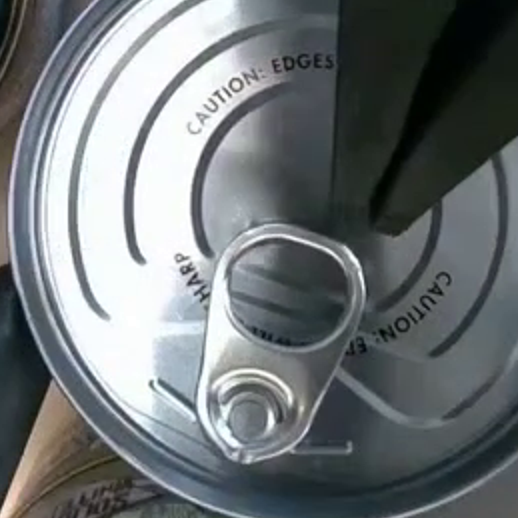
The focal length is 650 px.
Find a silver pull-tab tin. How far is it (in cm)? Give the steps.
Pixel: (267, 379)
Edge pixels: (226, 457), (310, 233)
Size in pixels = sqrt((310 - 226)^2 + (457 - 233)^2) = 239 px
Real size: about 3.1 cm
Distance from the camera = focal length * real size / size in pixels = 650 * 3.1 / 239 = 8.4 cm
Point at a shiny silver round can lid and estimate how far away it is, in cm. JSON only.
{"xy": [173, 153], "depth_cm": 9.2}
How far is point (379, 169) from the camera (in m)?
0.086
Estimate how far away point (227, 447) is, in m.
0.084
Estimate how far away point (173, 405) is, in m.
0.090
